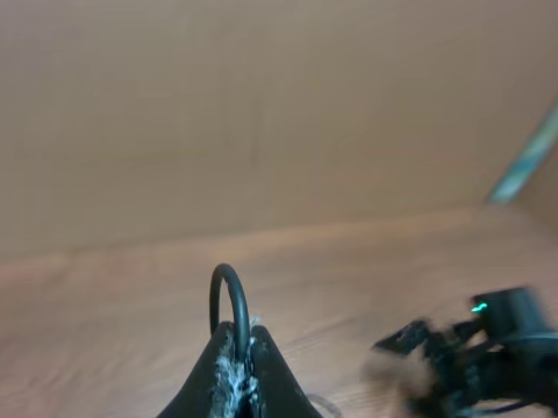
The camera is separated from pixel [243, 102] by 63.6 cm.
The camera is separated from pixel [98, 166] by 61.8 cm.
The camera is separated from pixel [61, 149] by 57.7 cm.
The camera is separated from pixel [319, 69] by 64.4 cm.
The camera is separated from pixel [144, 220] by 72.1 cm.
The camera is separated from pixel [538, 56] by 78.8 cm.
